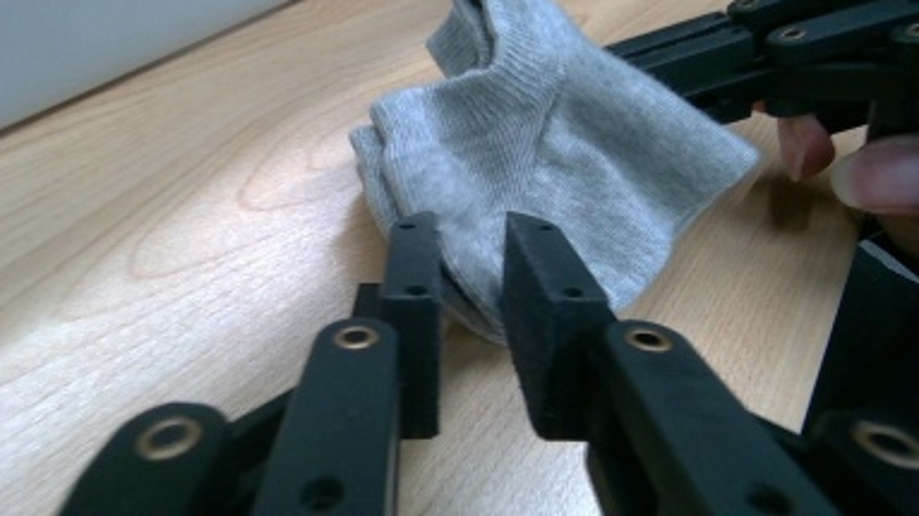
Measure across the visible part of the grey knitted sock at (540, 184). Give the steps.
Physical span ≈ 6.2 cm
Opposite edges: (413, 89), (657, 271)
Apparent span = √((657 − 413)² + (271 − 89)²) = 304 px
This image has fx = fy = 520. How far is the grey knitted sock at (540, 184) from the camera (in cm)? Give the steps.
Depth = focal length × physical span ÷ apparent span = 520 × 6.2 ÷ 304 = 10.6 cm
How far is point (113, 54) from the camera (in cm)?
13.3
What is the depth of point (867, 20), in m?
0.113
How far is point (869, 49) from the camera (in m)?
0.114
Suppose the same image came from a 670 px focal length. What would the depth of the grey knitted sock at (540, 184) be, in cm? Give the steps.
Depth = focal length × physical span ÷ apparent span = 670 × 6.2 ÷ 304 = 13.7 cm
